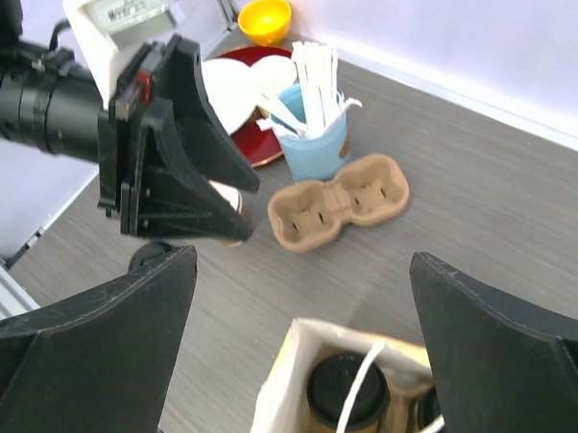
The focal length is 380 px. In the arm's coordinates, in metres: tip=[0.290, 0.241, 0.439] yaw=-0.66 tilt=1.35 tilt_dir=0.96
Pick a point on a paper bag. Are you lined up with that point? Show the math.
Paper bag: pixel (280, 424)
Where the gripper would land if lowered vertically: (341, 334)
Gap right in the image ≈ -0.058 m
Gap up in the image ≈ -0.068 m
Image right, in the arm's axes = (cos(yaw), sin(yaw)) = (cos(-0.66), sin(-0.66)) = (0.790, -0.613)
Image up, in the arm's axes = (-sin(yaw), cos(yaw)) = (0.613, 0.790)
Move = gap right * image right + gap up * image up = -0.058 * (0.790, -0.613) + (-0.068) * (0.613, 0.790) = (-0.088, -0.018) m
Target = tip + move = (0.290, 0.241) + (-0.088, -0.018) = (0.202, 0.223) m
Length of the move = sqrt((-0.088)^2 + (-0.018)^2) = 0.090 m
Lined up (within 0.02 m)? 0.090 >= 0.02, so no
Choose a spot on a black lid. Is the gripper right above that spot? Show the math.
Black lid: pixel (331, 379)
Where the gripper would land if lowered vertically: (341, 334)
Gap right in the image ≈ -0.024 m
Gap up in the image ≈ -0.026 m
Image right, in the arm's axes = (cos(yaw), sin(yaw)) = (cos(-0.66), sin(-0.66)) = (0.790, -0.613)
Image up, in the arm's axes = (-sin(yaw), cos(yaw)) = (0.613, 0.790)
Move = gap right * image right + gap up * image up = -0.024 * (0.790, -0.613) + (-0.026) * (0.613, 0.790) = (-0.035, -0.006) m
Target = tip + move = (0.290, 0.241) + (-0.035, -0.006) = (0.255, 0.235) m
Length of the move = sqrt((-0.035)^2 + (-0.006)^2) = 0.036 m
Lined up (within 0.02 m)? 0.036 >= 0.02, so no
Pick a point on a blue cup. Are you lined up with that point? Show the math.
Blue cup: pixel (312, 157)
Where the gripper would land if lowered vertically: (341, 334)
Gap right in the image ≈ -0.048 m
Gap up in the image ≈ 0.272 m
Image right, in the arm's axes = (cos(yaw), sin(yaw)) = (cos(-0.66), sin(-0.66)) = (0.790, -0.613)
Image up, in the arm's axes = (-sin(yaw), cos(yaw)) = (0.613, 0.790)
Move = gap right * image right + gap up * image up = -0.048 * (0.790, -0.613) + 0.272 * (0.613, 0.790) = (0.129, 0.244) m
Target = tip + move = (0.290, 0.241) + (0.129, 0.244) = (0.419, 0.485) m
Length of the move = sqrt(0.129^2 + 0.244^2) = 0.276 m
Lined up (within 0.02 m)? 0.276 >= 0.02, so no
